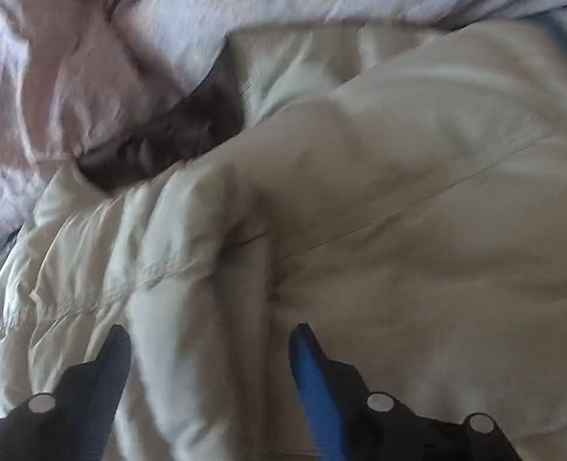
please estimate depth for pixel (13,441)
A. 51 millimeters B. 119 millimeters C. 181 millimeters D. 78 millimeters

A

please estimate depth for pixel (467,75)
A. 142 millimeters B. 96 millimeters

A

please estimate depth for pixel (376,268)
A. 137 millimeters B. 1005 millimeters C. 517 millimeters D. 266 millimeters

A

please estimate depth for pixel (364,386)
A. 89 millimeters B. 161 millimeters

A

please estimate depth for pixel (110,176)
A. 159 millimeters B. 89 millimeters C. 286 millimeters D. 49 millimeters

C

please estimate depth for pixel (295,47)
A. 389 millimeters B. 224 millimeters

B

